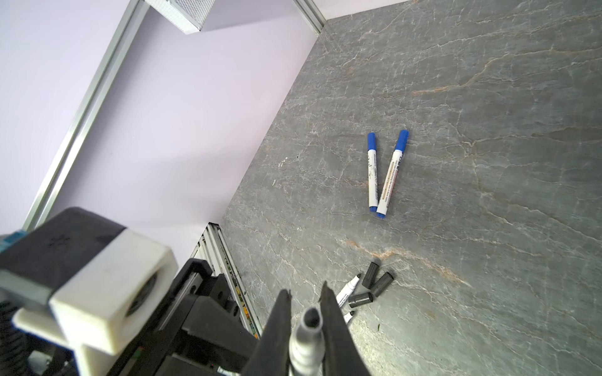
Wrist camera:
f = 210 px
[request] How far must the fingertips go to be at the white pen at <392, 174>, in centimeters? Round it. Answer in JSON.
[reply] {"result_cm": 28}
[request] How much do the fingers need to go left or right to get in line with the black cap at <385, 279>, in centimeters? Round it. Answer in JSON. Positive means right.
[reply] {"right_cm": 11}
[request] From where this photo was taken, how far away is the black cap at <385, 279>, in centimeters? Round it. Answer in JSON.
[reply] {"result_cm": 29}
